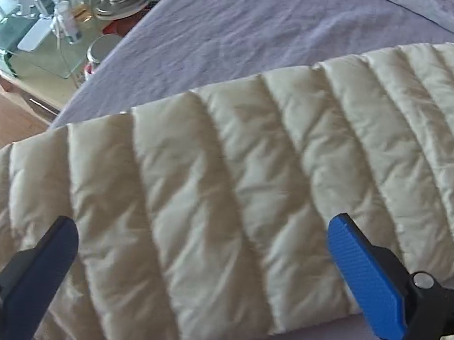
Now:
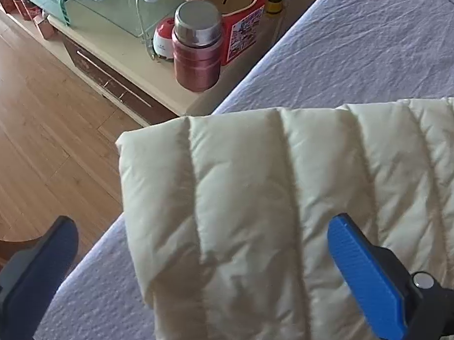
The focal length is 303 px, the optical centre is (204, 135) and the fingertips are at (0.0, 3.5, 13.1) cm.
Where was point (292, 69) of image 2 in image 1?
[103, 86]
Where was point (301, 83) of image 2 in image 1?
[107, 97]
